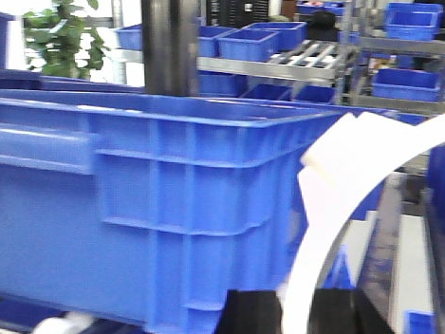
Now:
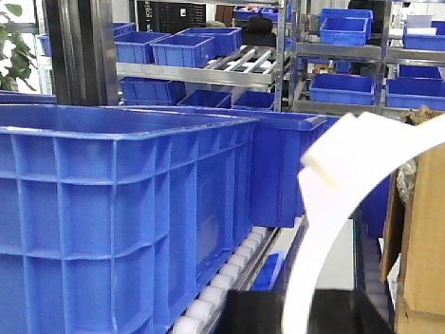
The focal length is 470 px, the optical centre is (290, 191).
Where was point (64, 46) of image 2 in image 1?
[152, 40]
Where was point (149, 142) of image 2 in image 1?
[264, 130]
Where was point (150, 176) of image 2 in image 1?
[263, 161]
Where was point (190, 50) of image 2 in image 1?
[255, 45]
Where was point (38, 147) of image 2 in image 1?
[173, 131]
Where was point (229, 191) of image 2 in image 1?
hidden
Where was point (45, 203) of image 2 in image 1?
[174, 182]
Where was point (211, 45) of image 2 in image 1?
[276, 39]
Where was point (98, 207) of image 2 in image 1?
[220, 188]
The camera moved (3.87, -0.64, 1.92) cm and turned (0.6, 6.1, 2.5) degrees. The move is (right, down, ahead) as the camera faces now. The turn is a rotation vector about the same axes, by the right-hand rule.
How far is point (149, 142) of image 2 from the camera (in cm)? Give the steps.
In image 1: (264, 130)
Lens distortion: small
With the camera's turn undone = (264, 130) rotated by (-0.6, -6.1, -2.5) degrees = (211, 137)
Parallax in x = 211 − 149 = 62 px
Pixels from centre = 211 − 290 = -79 px
Depth = (focal length × move right − pixels from centre × move ahead) ÷ parallax = (470 × 3.87 − (-79) × 1.92) ÷ 62 = (1818.9 − (-151.68)) ÷ 62 = 1970.58 ÷ 62 = 31.8 cm
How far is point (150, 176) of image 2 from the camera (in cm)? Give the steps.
In image 1: (263, 161)
Lens distortion: small
With the camera's turn undone = (263, 161) rotated by (-0.6, -6.1, -2.5) degrees = (211, 168)
Parallax in x = 211 − 150 = 61 px
Pixels from centre = 211 − 290 = -79 px
Depth = (focal length × move right − pixels from centre × move ahead) ÷ parallax = (470 × 3.87 − (-79) × 1.92) ÷ 61 = (1818.9 − (-151.68)) ÷ 61 = 1970.58 ÷ 61 = 32.3 cm
